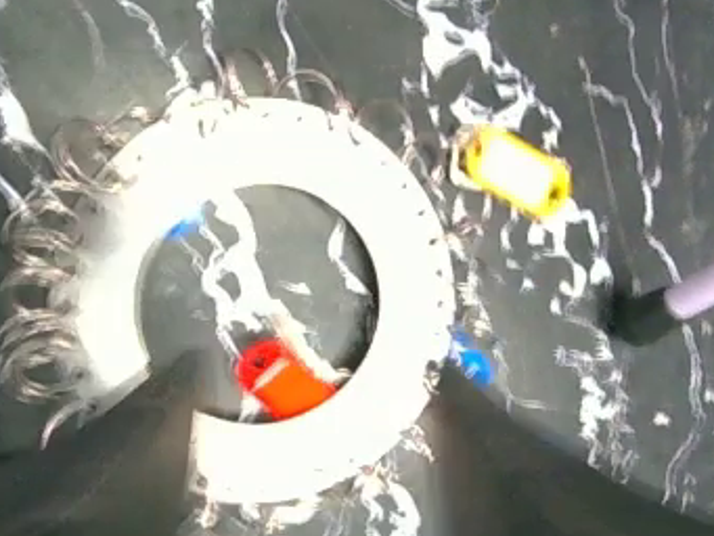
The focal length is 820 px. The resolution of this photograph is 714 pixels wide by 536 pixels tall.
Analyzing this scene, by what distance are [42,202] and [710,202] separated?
0.883 ft

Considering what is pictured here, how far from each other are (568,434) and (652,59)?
157 millimetres

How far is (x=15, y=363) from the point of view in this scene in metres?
0.27

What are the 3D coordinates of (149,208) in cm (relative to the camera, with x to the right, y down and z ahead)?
(-6.9, -2.0, 27.1)

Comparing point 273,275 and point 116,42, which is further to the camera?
point 273,275

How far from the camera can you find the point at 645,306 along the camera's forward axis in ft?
1.07

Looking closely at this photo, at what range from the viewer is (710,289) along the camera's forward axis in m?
0.31

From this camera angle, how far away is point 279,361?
11.44 inches

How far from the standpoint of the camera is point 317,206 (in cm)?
29.6

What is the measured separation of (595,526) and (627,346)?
0.947ft

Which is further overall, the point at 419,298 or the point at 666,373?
the point at 666,373

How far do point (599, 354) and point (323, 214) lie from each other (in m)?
0.13

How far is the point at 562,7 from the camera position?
1.052ft

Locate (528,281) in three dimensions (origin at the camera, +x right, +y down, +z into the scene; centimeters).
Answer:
(6.8, 0.5, 32.8)

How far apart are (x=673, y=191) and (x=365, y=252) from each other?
0.455 feet

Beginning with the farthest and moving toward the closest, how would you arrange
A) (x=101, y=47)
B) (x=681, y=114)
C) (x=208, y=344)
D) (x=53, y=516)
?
(x=681, y=114) → (x=208, y=344) → (x=101, y=47) → (x=53, y=516)

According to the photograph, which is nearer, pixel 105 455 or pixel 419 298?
pixel 105 455

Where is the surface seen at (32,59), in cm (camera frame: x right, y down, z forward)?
(-10.4, -6.7, 25.8)

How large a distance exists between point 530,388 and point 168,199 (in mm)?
163

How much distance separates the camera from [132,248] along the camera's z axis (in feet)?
0.89

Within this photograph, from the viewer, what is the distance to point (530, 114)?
321mm

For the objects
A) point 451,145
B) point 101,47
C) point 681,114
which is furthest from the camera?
point 681,114

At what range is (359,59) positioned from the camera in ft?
0.97
